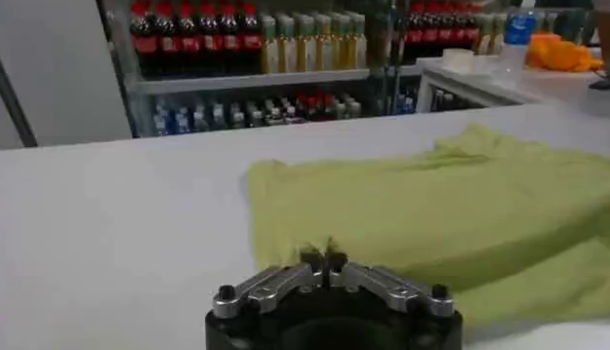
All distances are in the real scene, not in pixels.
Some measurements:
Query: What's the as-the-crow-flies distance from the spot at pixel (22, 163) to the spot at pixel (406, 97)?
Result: 137.6 cm
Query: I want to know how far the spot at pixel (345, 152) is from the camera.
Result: 49.2 cm
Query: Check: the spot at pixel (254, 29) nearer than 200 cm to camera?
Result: yep
